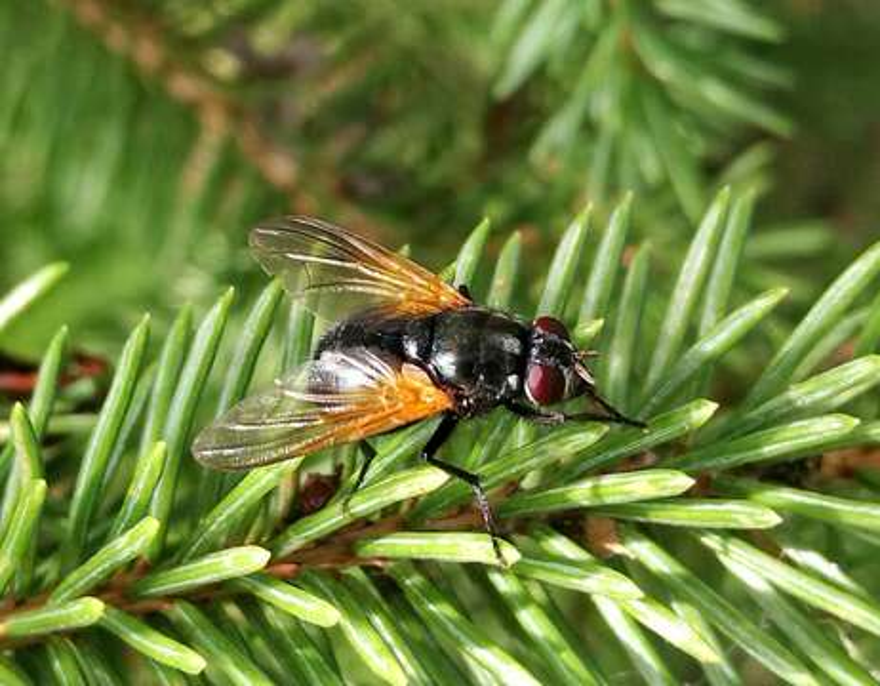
estimated depth of the fly at (395, 359) ... 2.6 in
viewer distance to point (317, 269) ... 2.8 in
distance camera to point (688, 284) ... 2.4 in
lens-to-point (576, 574) distance ... 2.2 in
depth of point (490, 328) ... 2.6 in
est. distance the fly at (395, 359) to point (317, 269) ... 0.3 in
